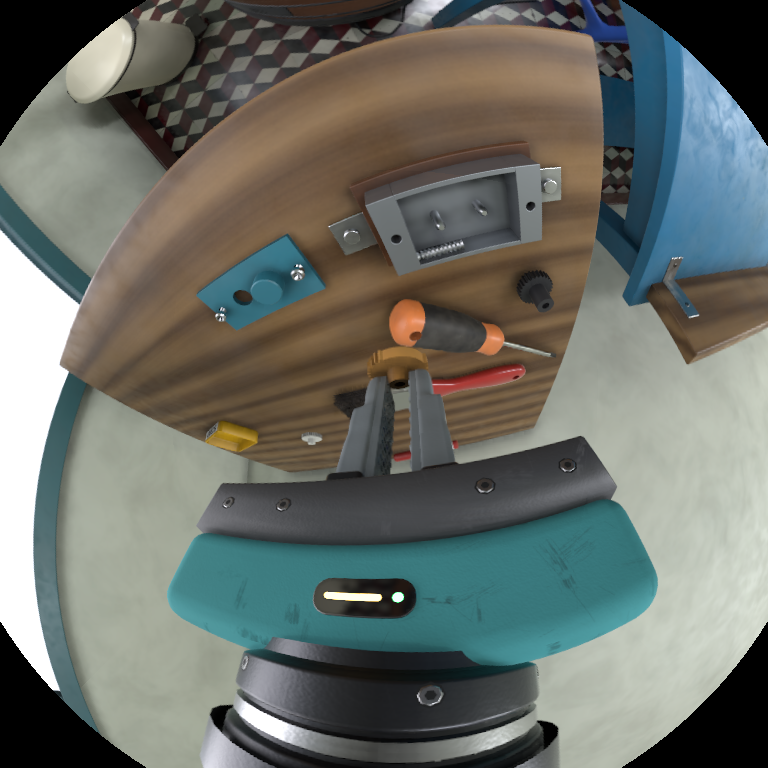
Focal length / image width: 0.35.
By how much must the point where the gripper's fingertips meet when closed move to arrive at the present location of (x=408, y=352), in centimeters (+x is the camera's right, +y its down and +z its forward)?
(0.3, -1.9, -1.3)

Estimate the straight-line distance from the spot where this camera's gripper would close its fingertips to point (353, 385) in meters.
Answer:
0.15

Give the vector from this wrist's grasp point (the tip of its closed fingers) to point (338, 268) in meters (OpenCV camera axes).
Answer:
(-0.040, -0.079, 0.014)

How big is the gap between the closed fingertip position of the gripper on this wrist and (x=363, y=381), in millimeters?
146

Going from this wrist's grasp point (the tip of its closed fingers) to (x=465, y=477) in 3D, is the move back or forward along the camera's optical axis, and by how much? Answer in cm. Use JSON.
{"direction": "back", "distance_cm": 9.4}

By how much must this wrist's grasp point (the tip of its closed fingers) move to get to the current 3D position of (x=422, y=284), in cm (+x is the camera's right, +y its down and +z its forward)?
(1.8, -7.4, 3.2)

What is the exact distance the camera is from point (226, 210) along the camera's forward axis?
11.6 centimetres

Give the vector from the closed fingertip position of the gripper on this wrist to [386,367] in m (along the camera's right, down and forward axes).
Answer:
(-0.009, -0.011, -0.007)

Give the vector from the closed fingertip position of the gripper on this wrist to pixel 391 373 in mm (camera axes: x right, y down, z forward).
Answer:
(-6, -8, -7)

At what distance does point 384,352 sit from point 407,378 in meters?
0.02

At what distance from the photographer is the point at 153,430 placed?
474 mm

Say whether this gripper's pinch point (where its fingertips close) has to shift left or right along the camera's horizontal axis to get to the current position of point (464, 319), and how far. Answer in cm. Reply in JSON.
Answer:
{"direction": "right", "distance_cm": 5.1}

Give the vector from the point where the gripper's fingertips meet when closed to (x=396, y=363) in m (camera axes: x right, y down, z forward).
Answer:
(-0.003, -0.013, -0.010)

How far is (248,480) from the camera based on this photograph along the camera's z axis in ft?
2.39

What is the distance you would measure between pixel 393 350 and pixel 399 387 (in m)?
0.02

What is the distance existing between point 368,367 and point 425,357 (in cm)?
3.1

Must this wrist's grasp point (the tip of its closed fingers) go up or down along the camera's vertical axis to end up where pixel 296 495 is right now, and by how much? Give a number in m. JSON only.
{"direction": "down", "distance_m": 0.027}

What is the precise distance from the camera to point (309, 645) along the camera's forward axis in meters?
0.03

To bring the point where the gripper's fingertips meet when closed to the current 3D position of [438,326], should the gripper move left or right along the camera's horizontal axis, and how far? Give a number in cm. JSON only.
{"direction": "right", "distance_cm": 2.8}

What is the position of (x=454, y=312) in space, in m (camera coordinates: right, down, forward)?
(0.054, -0.055, 0.198)
